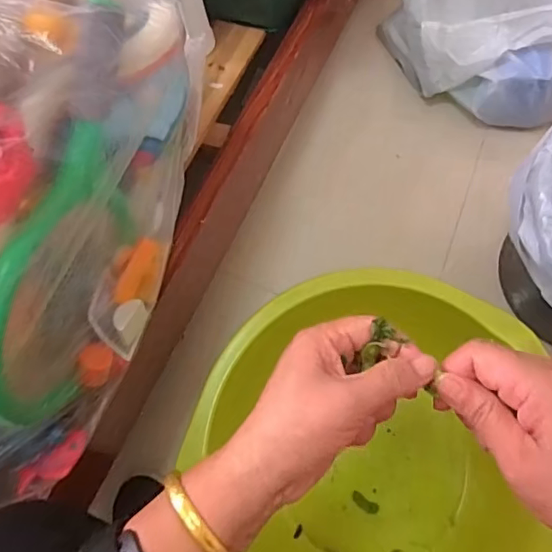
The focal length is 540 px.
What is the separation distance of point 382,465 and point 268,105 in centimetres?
50.8

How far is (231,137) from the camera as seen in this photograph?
68.5 centimetres

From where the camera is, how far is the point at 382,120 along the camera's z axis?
3.039 ft

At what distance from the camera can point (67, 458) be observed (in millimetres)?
553

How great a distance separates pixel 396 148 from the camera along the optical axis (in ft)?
2.981

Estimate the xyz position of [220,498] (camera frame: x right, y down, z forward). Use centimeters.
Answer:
(-2.7, 10.8, 29.4)

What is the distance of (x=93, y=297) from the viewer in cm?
50.9

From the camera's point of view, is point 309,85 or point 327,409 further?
point 309,85

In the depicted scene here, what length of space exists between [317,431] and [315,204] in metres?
0.642

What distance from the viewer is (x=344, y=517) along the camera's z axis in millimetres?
759

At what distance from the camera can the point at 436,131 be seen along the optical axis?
0.906 m

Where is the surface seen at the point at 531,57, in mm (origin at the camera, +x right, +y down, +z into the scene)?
(398, -339, 774)

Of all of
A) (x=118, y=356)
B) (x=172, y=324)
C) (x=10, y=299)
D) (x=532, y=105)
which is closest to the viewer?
(x=10, y=299)

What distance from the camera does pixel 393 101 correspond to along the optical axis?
0.934 meters

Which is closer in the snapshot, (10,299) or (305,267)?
(10,299)

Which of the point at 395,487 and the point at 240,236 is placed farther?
the point at 240,236

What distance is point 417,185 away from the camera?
88.9 centimetres

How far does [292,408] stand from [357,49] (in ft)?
2.694

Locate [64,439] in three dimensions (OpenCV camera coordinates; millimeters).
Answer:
(-197, 147, 551)

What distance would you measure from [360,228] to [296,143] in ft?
0.599

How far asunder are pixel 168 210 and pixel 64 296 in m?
0.176

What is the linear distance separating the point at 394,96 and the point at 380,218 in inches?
9.38

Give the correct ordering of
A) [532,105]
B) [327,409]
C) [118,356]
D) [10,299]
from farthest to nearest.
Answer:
[532,105] → [118,356] → [10,299] → [327,409]
